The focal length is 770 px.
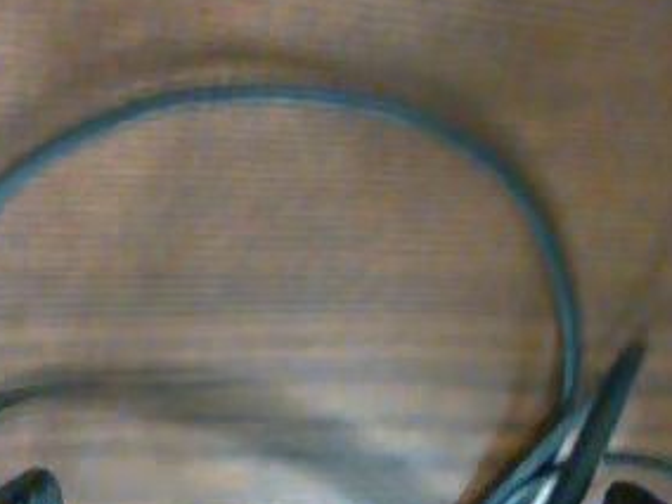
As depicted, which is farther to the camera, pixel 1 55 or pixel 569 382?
pixel 569 382

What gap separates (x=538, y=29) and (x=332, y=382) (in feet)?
0.28

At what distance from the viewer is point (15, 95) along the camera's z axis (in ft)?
0.43

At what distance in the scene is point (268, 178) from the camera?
0.484 ft

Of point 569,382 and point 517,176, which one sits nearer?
point 517,176

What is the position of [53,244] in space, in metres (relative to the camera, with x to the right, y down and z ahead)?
(-0.052, -0.001, 0.142)

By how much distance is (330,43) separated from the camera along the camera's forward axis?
14.2 centimetres

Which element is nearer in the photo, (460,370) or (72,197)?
(72,197)

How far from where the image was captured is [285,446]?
0.17 m

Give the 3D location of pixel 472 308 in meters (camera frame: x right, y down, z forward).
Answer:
(0.030, 0.012, 0.168)

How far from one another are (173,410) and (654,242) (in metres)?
0.11

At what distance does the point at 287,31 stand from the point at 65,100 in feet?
0.14

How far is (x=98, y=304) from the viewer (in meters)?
0.15

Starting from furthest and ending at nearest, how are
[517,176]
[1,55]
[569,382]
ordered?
[569,382] → [517,176] → [1,55]

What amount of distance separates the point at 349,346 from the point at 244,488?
0.129 feet

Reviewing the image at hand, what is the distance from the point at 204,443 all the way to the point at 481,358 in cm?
6.3

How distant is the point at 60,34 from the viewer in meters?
0.13

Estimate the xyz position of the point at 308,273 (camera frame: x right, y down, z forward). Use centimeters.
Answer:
(-0.6, 0.4, 15.6)

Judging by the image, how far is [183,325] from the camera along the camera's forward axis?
153 mm

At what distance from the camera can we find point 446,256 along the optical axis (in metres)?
0.16

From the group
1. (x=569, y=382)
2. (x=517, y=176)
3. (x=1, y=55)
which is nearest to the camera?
(x=1, y=55)

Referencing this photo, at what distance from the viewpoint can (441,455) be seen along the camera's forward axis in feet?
0.59

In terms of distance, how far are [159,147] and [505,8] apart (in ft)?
0.23
